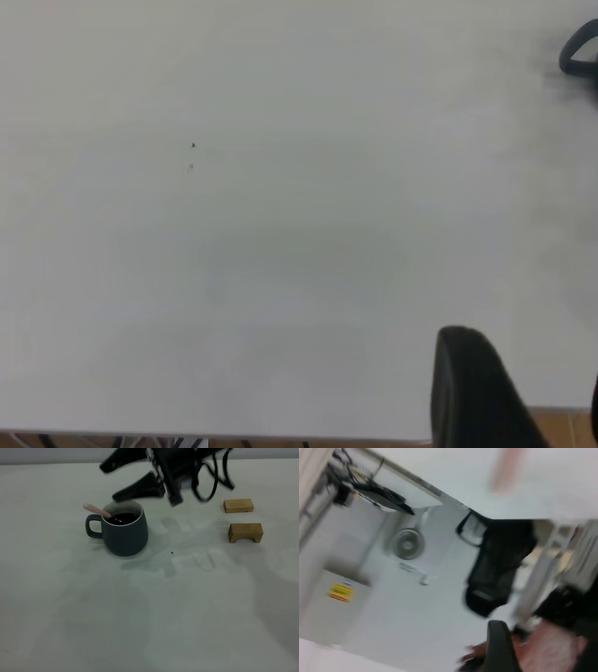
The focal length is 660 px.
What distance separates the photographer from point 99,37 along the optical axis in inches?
24.20

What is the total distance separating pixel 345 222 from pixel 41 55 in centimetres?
32.4

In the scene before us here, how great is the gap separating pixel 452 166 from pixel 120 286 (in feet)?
0.934

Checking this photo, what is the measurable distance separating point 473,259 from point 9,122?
407mm

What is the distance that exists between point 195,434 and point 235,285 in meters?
0.111

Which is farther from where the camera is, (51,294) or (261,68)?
(261,68)

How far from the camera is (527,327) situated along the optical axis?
0.488 meters

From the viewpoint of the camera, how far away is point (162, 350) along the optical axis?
482mm

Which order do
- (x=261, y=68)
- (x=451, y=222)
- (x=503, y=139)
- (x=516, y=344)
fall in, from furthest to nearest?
(x=261, y=68) → (x=503, y=139) → (x=451, y=222) → (x=516, y=344)

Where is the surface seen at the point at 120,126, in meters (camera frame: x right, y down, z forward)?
(-0.154, -0.085, 0.570)

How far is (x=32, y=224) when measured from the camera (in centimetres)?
52.8

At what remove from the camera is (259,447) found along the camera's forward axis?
1.349m

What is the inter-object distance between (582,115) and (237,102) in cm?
29.8

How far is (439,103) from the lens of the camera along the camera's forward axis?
0.578 m

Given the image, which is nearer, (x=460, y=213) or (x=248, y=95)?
(x=460, y=213)

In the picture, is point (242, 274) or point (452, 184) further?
point (452, 184)

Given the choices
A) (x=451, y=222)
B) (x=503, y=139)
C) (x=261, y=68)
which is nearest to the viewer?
(x=451, y=222)

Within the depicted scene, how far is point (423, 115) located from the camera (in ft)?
1.879

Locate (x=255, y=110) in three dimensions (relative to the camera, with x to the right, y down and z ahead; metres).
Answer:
(-0.038, -0.100, 0.577)

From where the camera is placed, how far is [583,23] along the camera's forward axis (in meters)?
0.616

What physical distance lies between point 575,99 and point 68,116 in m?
0.442

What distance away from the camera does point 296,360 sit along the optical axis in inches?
18.79

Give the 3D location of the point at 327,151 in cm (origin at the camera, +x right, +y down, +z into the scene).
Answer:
(2.5, -6.2, 55.7)
